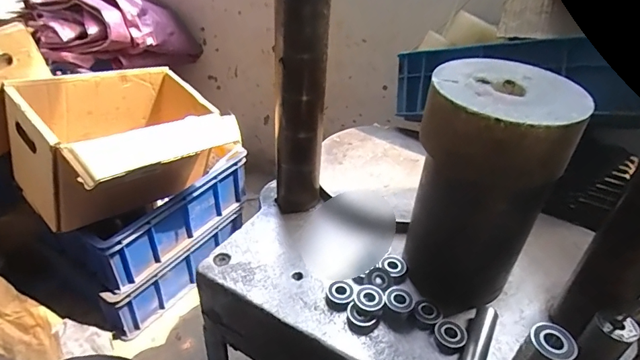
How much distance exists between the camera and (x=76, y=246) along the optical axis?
974 mm

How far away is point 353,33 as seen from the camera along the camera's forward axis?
3.617ft

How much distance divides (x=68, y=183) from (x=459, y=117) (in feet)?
2.066

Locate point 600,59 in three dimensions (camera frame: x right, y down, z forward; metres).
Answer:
(0.406, -0.175, 0.622)

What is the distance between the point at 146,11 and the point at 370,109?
657 mm

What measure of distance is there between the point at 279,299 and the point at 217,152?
0.578m

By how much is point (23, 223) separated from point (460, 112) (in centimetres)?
94.7

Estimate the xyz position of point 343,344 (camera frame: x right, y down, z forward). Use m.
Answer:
(0.026, 0.181, 0.472)

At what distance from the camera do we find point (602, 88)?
0.614 metres

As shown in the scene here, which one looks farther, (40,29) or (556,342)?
(40,29)

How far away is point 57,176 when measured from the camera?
700mm

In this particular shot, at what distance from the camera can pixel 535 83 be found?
434mm

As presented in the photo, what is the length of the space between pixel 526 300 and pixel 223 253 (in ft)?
1.268

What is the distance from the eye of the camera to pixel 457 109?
389 mm

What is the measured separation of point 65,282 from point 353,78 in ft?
2.891

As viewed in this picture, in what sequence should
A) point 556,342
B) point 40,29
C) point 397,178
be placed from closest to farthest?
point 556,342, point 397,178, point 40,29

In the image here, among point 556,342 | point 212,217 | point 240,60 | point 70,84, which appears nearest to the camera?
point 556,342

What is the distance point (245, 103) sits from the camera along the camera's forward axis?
4.695 feet

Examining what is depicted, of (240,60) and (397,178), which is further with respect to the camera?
(240,60)

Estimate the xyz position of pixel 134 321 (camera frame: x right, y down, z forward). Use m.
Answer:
(-0.400, 0.306, 0.927)

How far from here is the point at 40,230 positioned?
93.7cm

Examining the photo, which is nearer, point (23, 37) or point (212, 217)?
point (23, 37)

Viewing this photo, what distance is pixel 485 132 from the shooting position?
0.378 meters
